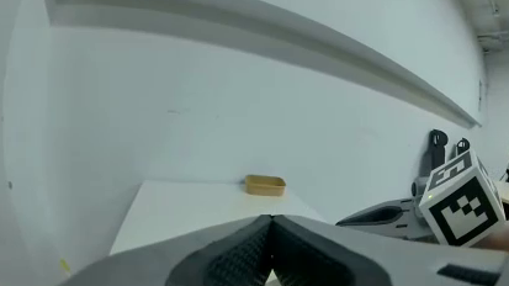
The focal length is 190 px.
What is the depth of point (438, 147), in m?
1.499
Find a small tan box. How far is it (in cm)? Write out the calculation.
Position in the image: (258, 185)
Endpoints: (245, 184), (285, 187)
Apparent size = sqrt((285 - 245)^2 + (187 - 184)^2) = 40 px
True size ≈ 16.6 cm
Distance from the camera = focal length * true size / apparent size = 190 * 16.6 / 40 = 78.9 cm
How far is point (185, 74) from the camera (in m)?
0.688
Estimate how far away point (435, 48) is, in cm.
121.1
